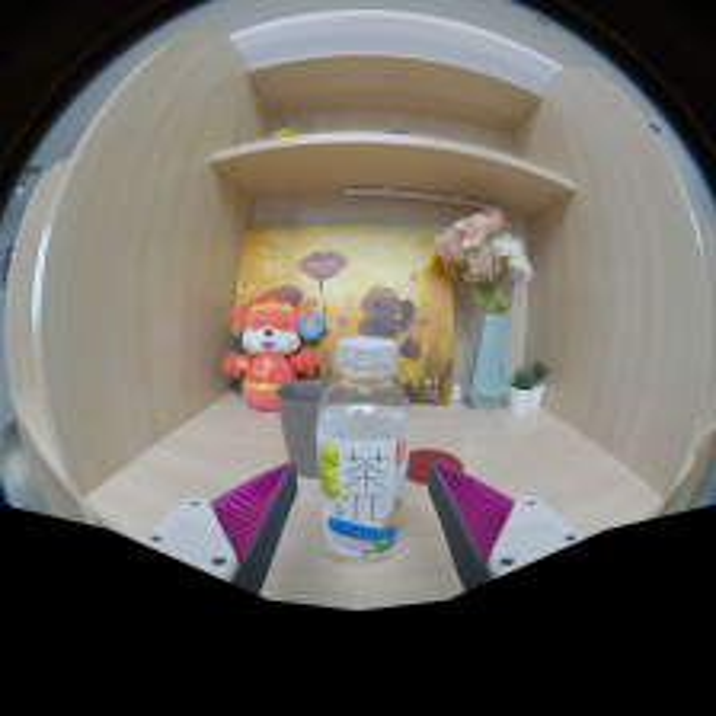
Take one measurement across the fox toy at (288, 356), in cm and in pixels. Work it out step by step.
Physical size ~ 13.5 cm
Edges: (246, 349), (315, 361)
Apparent size = sqrt((315 - 246)**2 + (361 - 349)**2) = 70 px
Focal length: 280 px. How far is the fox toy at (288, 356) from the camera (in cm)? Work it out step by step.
Distance from the camera = focal length * physical size / apparent size = 280 * 13.5 / 70 = 54.0 cm
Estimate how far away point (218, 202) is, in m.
0.47
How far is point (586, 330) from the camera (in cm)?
40.7
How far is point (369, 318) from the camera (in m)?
0.59
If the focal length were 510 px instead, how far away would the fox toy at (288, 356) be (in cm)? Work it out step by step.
Distance from the camera = focal length * physical size / apparent size = 510 * 13.5 / 70 = 98.4 cm
